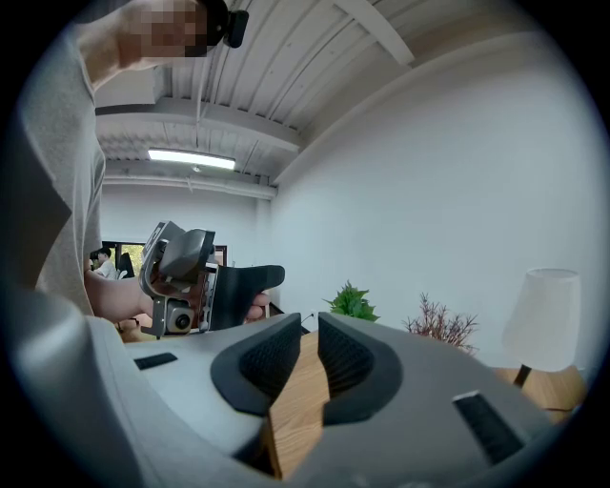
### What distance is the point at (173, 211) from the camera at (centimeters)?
Its depth is about 274.7 centimeters.

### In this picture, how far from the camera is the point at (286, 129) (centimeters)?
Around 179.3 centimeters.

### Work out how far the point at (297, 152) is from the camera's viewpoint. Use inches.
The camera is 80.1 inches from the point at (297, 152).

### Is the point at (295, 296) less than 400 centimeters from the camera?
yes

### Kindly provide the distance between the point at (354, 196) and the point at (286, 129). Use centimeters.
Roughly 147.8 centimeters.

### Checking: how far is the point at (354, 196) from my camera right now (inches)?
56.9 inches or so.

